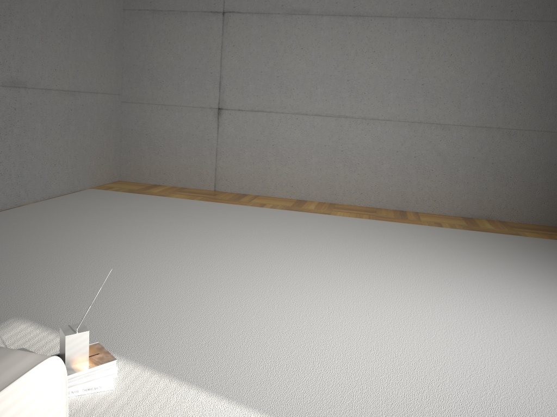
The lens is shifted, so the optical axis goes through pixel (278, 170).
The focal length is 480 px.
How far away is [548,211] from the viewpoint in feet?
18.3

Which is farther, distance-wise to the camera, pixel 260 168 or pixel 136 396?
pixel 260 168

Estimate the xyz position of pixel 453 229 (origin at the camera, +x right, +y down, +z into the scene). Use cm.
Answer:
(186, 63, 510)

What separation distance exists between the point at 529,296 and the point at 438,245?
46.2 inches

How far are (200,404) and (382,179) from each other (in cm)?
444

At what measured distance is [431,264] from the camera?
151 inches

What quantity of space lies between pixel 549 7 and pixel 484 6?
67cm

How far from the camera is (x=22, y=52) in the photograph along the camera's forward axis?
469 centimetres

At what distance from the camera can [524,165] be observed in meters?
5.58

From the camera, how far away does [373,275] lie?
3478 millimetres

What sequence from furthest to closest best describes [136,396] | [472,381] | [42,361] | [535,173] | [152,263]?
1. [535,173]
2. [152,263]
3. [472,381]
4. [136,396]
5. [42,361]

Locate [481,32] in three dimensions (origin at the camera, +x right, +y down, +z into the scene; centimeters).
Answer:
(232, -158, 551)

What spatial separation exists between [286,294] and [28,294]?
151cm

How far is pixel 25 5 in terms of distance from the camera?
4.68 meters

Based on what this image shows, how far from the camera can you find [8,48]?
452cm

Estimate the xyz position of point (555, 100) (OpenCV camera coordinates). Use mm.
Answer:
(3127, -786, 5436)

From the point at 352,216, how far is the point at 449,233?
3.43 feet

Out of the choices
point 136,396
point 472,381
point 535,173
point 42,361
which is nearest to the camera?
point 42,361

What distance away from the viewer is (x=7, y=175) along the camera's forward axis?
465 cm

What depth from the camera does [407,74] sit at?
18.8ft

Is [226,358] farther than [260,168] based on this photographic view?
No

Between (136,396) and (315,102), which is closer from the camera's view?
(136,396)

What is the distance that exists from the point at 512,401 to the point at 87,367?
1750 millimetres
